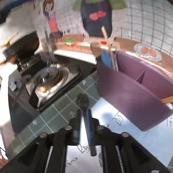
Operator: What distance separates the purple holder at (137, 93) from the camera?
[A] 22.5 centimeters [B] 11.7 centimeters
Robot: [B] 11.7 centimeters
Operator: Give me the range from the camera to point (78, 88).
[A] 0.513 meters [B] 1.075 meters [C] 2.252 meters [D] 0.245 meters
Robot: [D] 0.245 meters
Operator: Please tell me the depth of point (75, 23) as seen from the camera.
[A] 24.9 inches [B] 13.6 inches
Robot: [B] 13.6 inches
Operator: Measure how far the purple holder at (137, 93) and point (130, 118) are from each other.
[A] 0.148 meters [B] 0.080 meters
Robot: [B] 0.080 meters
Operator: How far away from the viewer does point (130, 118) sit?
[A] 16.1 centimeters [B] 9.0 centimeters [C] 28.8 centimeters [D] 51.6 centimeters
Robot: [A] 16.1 centimeters
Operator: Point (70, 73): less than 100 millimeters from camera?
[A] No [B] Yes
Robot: [A] No
